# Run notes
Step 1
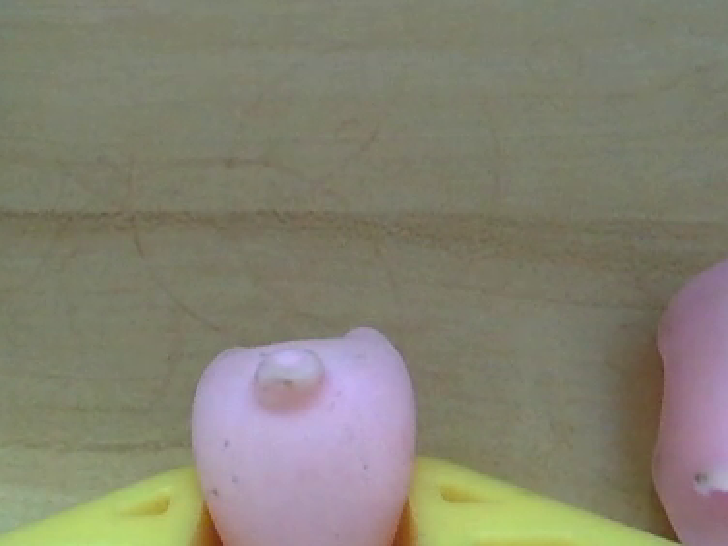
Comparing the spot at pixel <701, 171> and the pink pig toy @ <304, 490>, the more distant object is the spot at pixel <701, 171>.
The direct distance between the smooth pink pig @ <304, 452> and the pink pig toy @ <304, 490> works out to 0.4 cm.
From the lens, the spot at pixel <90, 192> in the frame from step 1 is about 13.3 cm away.
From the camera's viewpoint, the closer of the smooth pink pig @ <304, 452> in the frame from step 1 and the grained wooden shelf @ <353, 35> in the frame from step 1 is the smooth pink pig.
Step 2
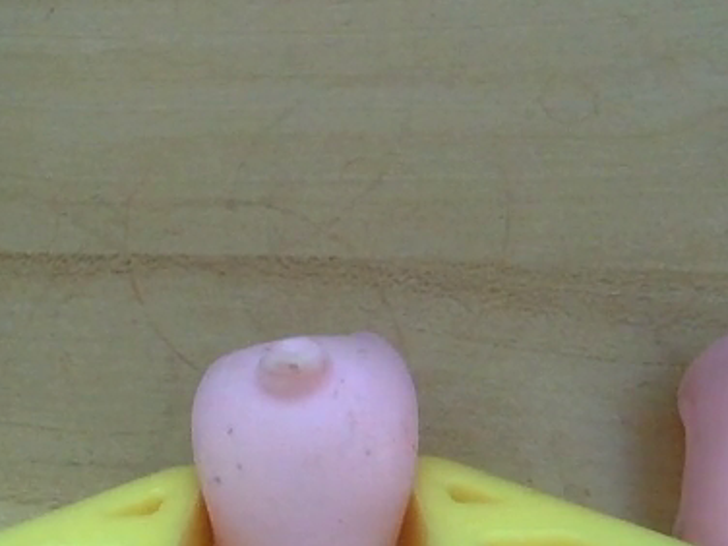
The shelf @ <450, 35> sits 13.7 cm from the camera.
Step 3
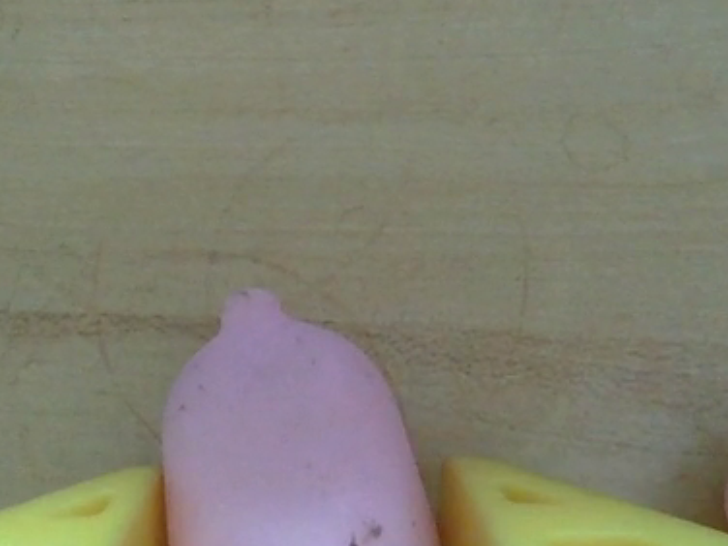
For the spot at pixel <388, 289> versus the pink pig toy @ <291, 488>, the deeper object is the spot at pixel <388, 289>.
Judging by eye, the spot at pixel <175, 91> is 12.4 cm from the camera.
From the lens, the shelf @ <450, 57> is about 12.3 cm away.
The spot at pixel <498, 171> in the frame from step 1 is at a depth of 13.0 cm.
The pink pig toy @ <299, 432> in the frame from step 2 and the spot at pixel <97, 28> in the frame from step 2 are 10.1 cm apart.
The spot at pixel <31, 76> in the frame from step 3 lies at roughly 12.6 cm from the camera.
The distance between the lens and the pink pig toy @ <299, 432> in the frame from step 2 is 8.0 cm.
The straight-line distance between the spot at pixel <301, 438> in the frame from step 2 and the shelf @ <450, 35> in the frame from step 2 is 8.6 cm.
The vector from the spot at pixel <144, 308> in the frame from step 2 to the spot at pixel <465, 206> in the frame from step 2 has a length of 5.6 cm.
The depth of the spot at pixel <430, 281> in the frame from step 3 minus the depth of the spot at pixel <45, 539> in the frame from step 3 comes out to 4.1 cm.
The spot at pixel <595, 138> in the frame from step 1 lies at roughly 13.1 cm from the camera.
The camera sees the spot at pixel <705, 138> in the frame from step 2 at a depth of 12.8 cm.
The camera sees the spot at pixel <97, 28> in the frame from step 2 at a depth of 14.2 cm.
